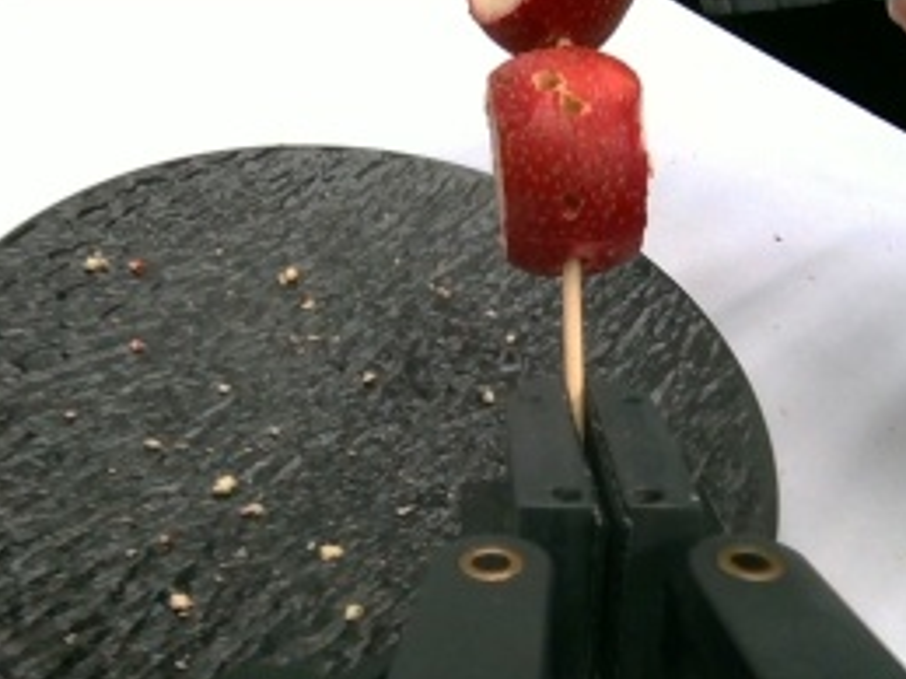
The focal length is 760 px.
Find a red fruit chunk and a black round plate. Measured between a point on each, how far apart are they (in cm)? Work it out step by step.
Red fruit chunk: pixel (571, 173), depth: about 9.3 cm
Black round plate: pixel (131, 369), depth: about 18.7 cm
Gap in the image plane: about 10.1 cm
Depth gap = 18.7 - 9.3 = 9.4 cm
Distance = sqrt(gap in the image plane^2 + depth gap^2) = sqrt(10.1^2 + 9.4^2) = 13.8 cm
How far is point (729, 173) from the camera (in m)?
0.358
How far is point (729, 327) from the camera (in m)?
0.275
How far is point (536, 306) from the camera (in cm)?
24.0
